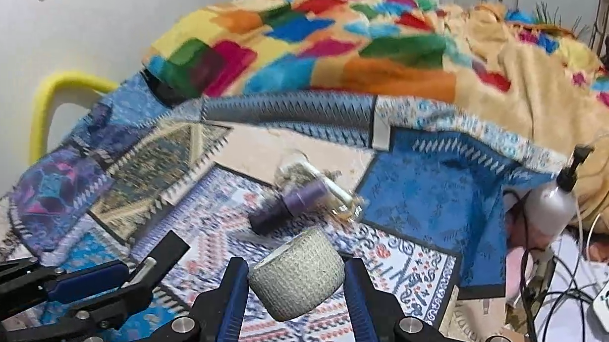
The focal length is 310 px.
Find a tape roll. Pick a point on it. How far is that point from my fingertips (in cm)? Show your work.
Where the fingertips would meet: at (294, 277), depth ≈ 12.9 cm
Tape roll: at (302, 272), depth ≈ 10.7 cm
Ahead = object depth − fingertip depth = 10.7 − 12.9 = -2.2 cm
Right of the fingertips ≈ 0.3 cm
Down from the fingertips ≈ -0.8 cm
Straight-line distance = √(ahead² + right² + down²) = √((-2.2)² + 0.3² + (-0.8)²) = 2.4 cm
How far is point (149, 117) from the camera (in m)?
0.726
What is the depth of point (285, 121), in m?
0.523
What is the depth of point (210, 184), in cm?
38.5
